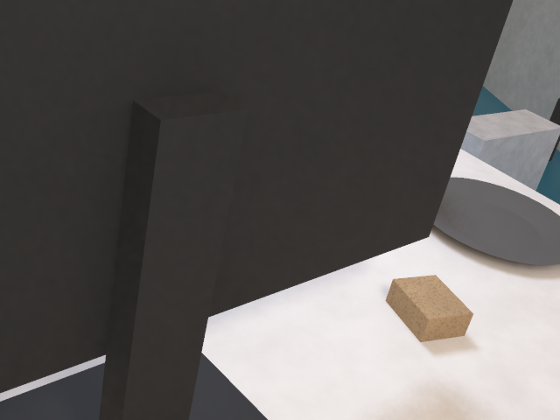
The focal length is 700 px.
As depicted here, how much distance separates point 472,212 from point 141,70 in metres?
0.714

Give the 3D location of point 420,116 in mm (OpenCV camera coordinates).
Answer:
(108, -72, 540)

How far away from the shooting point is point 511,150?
265.8 cm

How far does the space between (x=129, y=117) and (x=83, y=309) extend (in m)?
0.118

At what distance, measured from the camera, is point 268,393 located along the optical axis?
591mm

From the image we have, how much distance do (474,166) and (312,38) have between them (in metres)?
0.775

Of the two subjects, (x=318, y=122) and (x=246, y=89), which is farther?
(x=318, y=122)

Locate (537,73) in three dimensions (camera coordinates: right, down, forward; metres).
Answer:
(1.573, -0.830, 4.290)

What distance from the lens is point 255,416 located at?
551 millimetres

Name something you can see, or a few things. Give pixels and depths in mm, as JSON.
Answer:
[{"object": "plate", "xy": [500, 222], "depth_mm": 961}]

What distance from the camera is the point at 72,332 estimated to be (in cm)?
40.4

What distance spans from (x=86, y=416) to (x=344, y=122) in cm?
28.5

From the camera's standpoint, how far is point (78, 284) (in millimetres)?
389

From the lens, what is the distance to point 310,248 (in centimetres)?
52.7

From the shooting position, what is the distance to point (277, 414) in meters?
0.572

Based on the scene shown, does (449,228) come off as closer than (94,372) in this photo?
No

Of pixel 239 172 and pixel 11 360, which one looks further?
pixel 239 172

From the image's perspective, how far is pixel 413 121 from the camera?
0.537 metres
